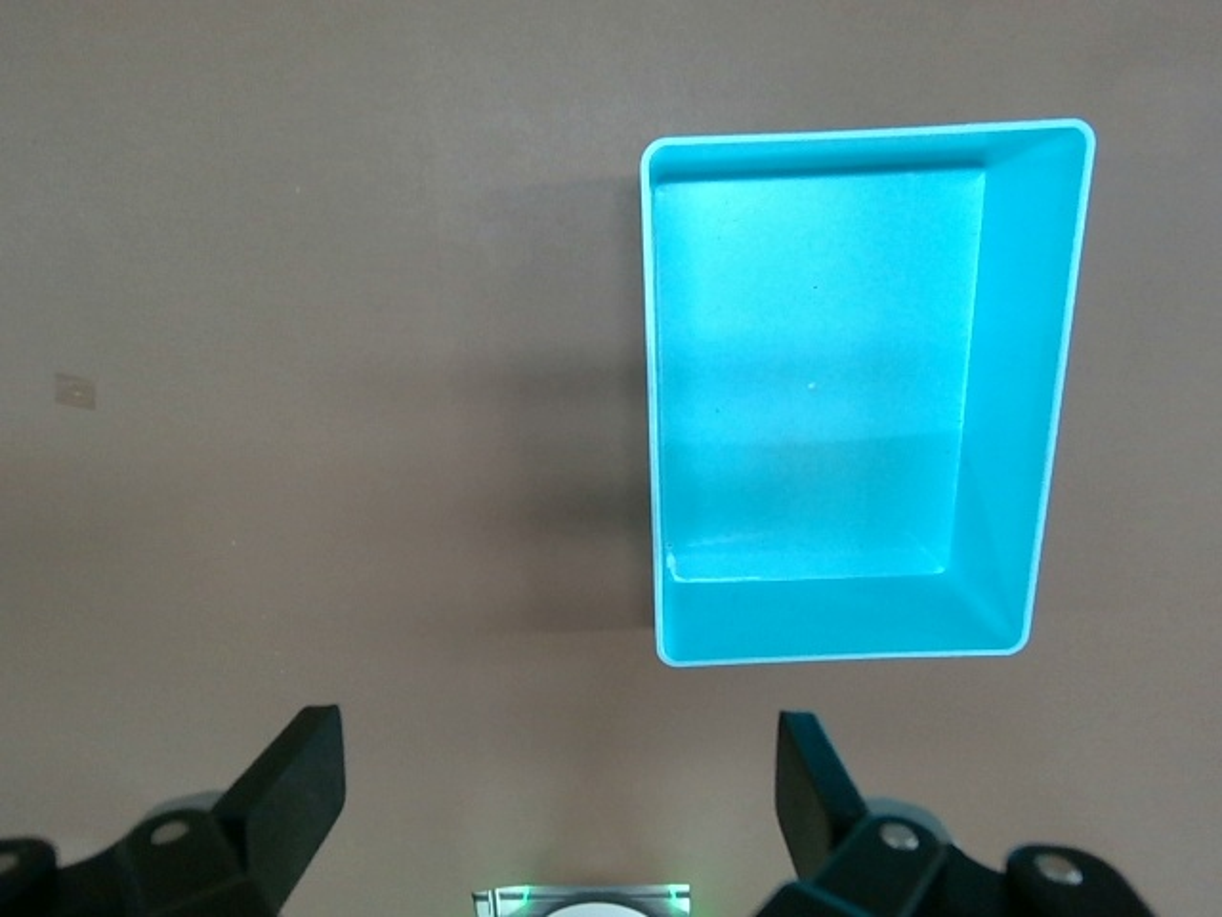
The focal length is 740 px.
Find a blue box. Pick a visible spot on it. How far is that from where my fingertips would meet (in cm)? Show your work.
Where the fingertips would meet: at (566, 730), depth ≈ 16.4 cm
Blue box: at (860, 291), depth ≈ 51.3 cm
Forward = object depth - fingertip depth = 51.3 - 16.4 = 34.9 cm
Right of the fingertips ≈ 18.1 cm
Down from the fingertips ≈ -17.8 cm
Total distance = √(forward² + right² + down²) = √(34.9² + 18.1² + (-17.8)²) = 43.2 cm
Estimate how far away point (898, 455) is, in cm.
54.7
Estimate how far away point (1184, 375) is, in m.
0.528
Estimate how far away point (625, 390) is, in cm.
53.4
